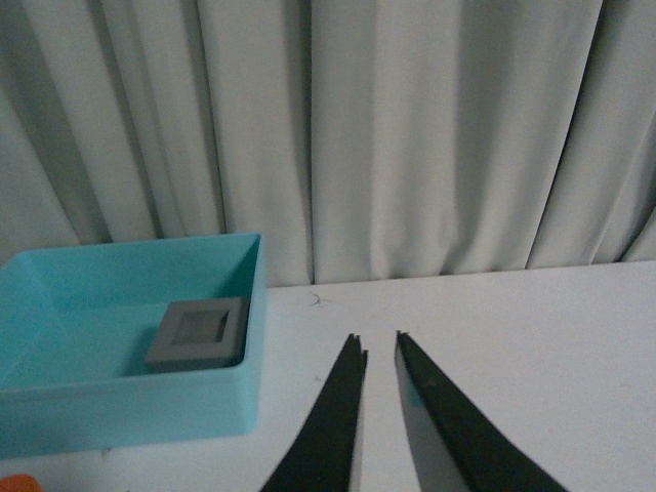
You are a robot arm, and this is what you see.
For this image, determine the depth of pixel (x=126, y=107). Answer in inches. 18.5 in.
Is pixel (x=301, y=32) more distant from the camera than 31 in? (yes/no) No.
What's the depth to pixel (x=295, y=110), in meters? 0.470 m.
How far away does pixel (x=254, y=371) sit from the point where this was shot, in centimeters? 40.7 cm.
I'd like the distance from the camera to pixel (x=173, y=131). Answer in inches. 18.2 in.
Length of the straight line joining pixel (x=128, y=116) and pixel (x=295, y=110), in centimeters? 19.7 cm.
